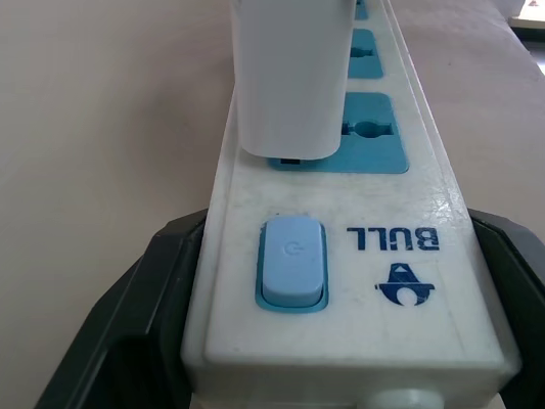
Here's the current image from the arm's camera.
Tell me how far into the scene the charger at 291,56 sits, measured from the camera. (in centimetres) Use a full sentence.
The estimated depth of the charger at 291,56 from the camera is 7 centimetres.
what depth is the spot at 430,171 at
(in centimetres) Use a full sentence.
The depth of the spot at 430,171 is 10 centimetres.
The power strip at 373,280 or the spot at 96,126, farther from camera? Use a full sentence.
Measured from the camera, the farther of the power strip at 373,280 and the spot at 96,126 is the spot at 96,126.
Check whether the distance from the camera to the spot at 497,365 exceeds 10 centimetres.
No.
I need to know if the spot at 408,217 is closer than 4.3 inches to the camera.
Yes.
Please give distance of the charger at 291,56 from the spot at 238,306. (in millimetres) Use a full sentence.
The charger at 291,56 and the spot at 238,306 sit about 46 millimetres from each other.
